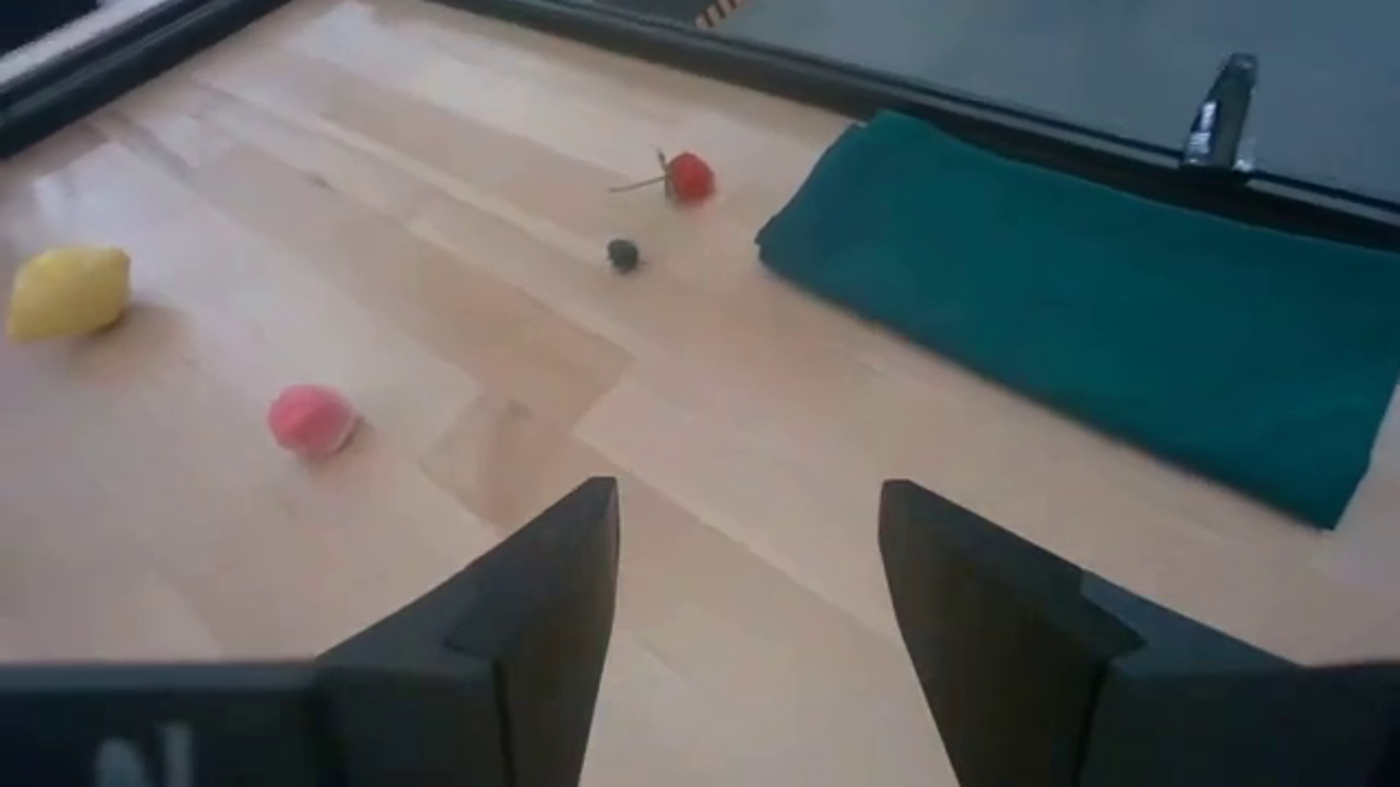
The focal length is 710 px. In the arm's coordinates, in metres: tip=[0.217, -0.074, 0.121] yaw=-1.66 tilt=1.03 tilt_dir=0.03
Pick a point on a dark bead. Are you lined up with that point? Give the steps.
Dark bead: at (626, 254)
Where the gripper would land if it went straight down: (819, 721)
Error right in the image ≈ -0.072 m
Error up in the image ≈ 0.211 m
Image right, in the arm's axes = (cos(yaw), sin(yaw)) = (cos(-1.66), sin(-1.66)) = (-0.089, -0.996)
Image up, in the arm's axes = (-sin(yaw), cos(yaw)) = (0.996, -0.089)
Move = error right * image right + error up * image up = -0.072 * (-0.089, -0.996) + 0.211 * (0.996, -0.089) = (0.217, 0.053) m
Goal = tip + move = (0.217, -0.074) + (0.217, 0.053) = (0.434, -0.021) m
Length of the move = sqrt(0.217^2 + 0.053^2) = 0.223 m
Lined up (within 0.02 m)? 0.223 >= 0.02, so no
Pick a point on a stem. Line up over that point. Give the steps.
Stem: at (639, 184)
Where the gripper would land if it went straight down: (819, 721)
Error right in the image ≈ -0.071 m
Error up in the image ≈ 0.276 m
Image right, in the arm's axes = (cos(yaw), sin(yaw)) = (cos(-1.66), sin(-1.66)) = (-0.089, -0.996)
Image up, in the arm's axes = (-sin(yaw), cos(yaw)) = (0.996, -0.089)
Move = error right * image right + error up * image up = -0.071 * (-0.089, -0.996) + 0.276 * (0.996, -0.089) = (0.281, 0.046) m
Goal = tip + move = (0.217, -0.074) + (0.281, 0.046) = (0.498, -0.028) m
Length of the move = sqrt(0.281^2 + 0.046^2) = 0.285 m
Lined up before the move (within 0.02 m)? 0.285 >= 0.02, so no
